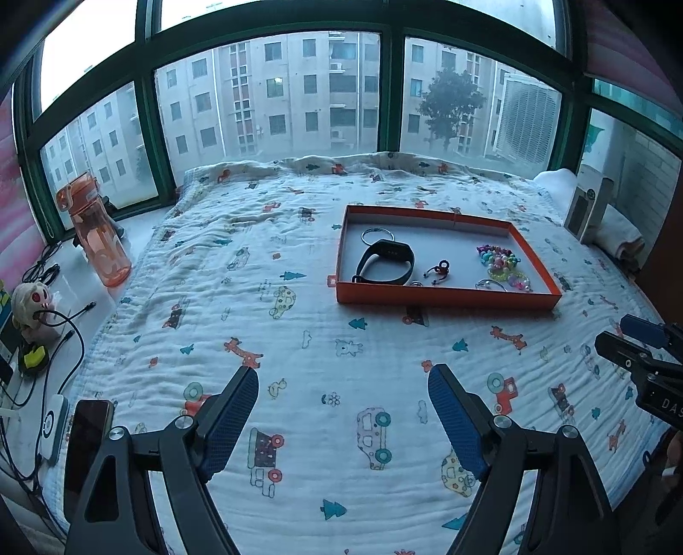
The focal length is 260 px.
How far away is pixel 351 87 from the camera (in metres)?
0.48

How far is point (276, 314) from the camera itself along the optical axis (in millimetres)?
284

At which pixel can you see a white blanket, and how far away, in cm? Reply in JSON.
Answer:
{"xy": [299, 342], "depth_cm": 25.7}

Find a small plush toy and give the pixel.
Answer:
(32, 305)

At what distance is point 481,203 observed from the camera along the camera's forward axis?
1.634 ft

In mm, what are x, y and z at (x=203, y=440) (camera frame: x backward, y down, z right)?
(-62, 43, -41)

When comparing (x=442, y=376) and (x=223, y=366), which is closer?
(x=442, y=376)

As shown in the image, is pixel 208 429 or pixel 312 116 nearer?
pixel 208 429

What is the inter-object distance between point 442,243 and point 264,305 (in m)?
0.28

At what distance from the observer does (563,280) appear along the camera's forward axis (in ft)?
1.06

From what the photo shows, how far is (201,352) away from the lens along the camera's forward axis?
0.24m

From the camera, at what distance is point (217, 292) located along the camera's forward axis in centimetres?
31.0

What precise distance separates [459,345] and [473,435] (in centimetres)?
20.1

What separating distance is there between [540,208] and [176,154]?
0.97 metres

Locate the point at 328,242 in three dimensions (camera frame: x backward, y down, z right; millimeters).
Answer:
(-383, -81, -21)

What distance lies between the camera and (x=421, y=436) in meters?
0.18

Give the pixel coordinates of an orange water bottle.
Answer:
(99, 239)

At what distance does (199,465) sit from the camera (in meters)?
0.05

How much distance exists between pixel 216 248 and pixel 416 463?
0.39 metres

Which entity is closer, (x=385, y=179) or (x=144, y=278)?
(x=144, y=278)
